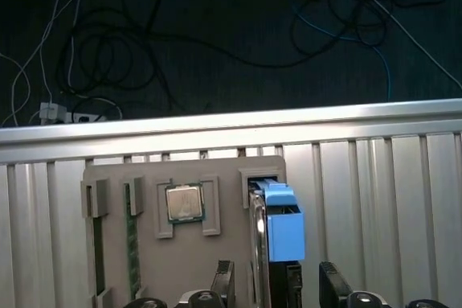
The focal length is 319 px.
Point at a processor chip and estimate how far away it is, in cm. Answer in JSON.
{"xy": [184, 204], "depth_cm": 31.3}
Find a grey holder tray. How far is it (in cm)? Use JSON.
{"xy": [180, 266], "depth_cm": 32.3}
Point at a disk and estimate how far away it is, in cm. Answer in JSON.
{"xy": [277, 226], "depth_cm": 17.7}
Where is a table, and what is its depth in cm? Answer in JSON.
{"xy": [397, 221], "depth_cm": 34.2}
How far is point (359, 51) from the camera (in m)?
1.192
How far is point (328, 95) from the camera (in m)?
1.185
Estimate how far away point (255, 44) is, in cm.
116.9
